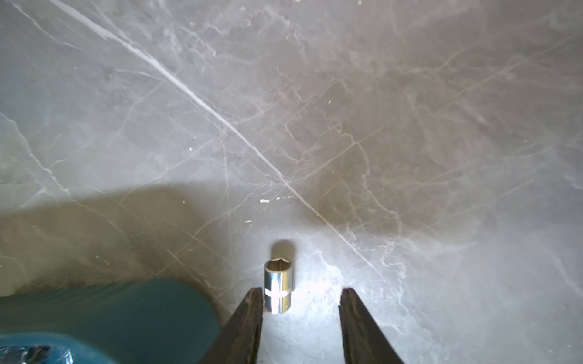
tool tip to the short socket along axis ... 29 mm
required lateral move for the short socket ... Left
